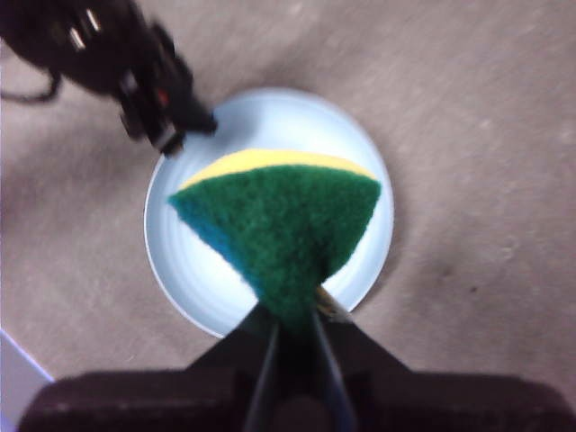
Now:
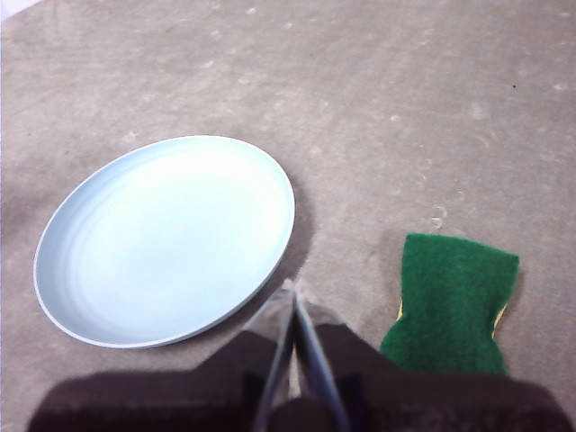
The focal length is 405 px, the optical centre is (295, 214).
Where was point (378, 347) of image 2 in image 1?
[447, 358]
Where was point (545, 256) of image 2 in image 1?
out of view
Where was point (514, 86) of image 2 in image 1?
out of view
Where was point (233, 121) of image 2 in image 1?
[321, 95]
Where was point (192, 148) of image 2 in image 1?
[284, 128]
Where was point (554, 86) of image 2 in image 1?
out of view
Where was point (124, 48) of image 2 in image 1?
out of view
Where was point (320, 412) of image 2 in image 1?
on the gripper
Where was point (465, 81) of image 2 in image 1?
[562, 88]
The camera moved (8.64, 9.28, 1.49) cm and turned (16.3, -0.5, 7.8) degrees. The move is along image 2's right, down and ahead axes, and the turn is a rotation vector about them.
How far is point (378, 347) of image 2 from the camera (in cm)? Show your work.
In image 1: (447, 358)
Lens distortion: small
Without the rotation = (447, 358) rotated by (-16.3, 0.5, -7.8) degrees = (504, 480)
Parallax in y = 480 - 347 = 133 px
Pixels from centre = 480 - 214 = 266 px
Depth = (focal length × move down - pixels from centre × move ahead) / parallax = (405 × 9.28 - 266 × 1.49) / 133 = (3758.4 - 396.34) / 133 = 3362.06 / 133 = 25.3 cm
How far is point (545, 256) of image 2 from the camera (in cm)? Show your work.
In image 1: out of view, so can't triangulate
Depth by eye ≈ 27.7 cm
